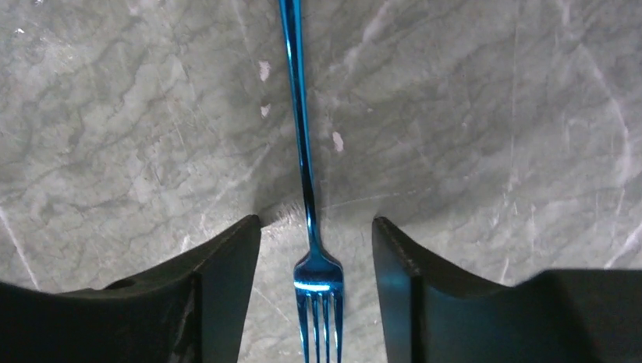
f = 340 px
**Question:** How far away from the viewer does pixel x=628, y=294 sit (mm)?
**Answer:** About 31 millimeters.

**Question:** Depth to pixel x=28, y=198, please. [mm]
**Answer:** About 153 millimeters.

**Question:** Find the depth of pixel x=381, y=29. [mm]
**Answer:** About 119 millimeters.

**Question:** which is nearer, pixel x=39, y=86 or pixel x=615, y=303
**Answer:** Pixel x=615, y=303.

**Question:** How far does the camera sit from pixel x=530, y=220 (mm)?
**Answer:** About 147 millimeters.

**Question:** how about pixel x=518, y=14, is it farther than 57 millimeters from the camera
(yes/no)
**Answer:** Yes.

